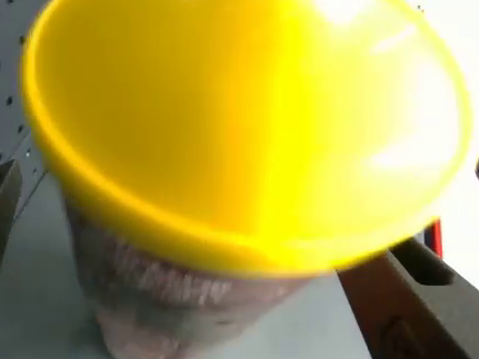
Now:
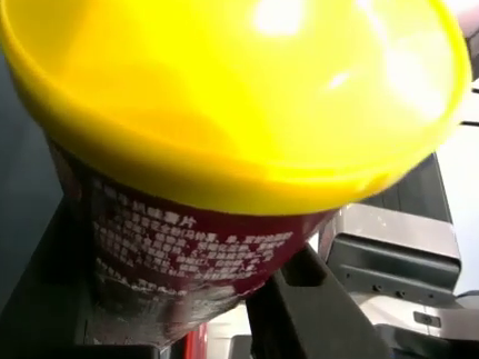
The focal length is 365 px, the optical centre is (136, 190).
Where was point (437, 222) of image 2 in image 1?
out of view
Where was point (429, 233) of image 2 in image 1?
out of view
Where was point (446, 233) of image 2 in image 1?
out of view
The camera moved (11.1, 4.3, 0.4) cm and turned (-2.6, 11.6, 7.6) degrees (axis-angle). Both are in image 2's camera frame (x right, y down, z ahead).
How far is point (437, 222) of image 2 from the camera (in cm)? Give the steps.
In image 1: out of view, so can't triangulate
Depth by eye ≈ 44.2 cm
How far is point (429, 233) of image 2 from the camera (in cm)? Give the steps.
In image 1: out of view, so can't triangulate
Depth by eye ≈ 43.5 cm
